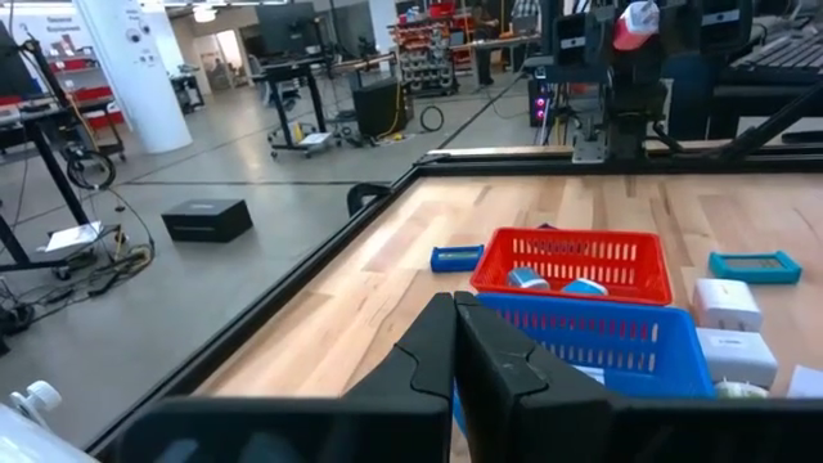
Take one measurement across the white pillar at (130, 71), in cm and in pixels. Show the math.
Physical size ≈ 63.5 cm
Edges: (109, 81), (160, 60)
Size in pixels = √((160 − 109)² + (81 − 60)²) = 55 px
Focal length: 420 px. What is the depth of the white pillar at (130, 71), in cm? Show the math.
Depth = focal length × physical size ÷ size in pixels = 420 × 63.5 ÷ 55 = 484.9 cm
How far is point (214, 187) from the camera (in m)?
4.066
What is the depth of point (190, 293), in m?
2.303
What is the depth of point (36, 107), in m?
2.789
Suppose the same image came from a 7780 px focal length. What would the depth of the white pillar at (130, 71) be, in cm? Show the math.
Depth = focal length × physical size ÷ size in pixels = 7780 × 63.5 ÷ 55 = 8982.4 cm
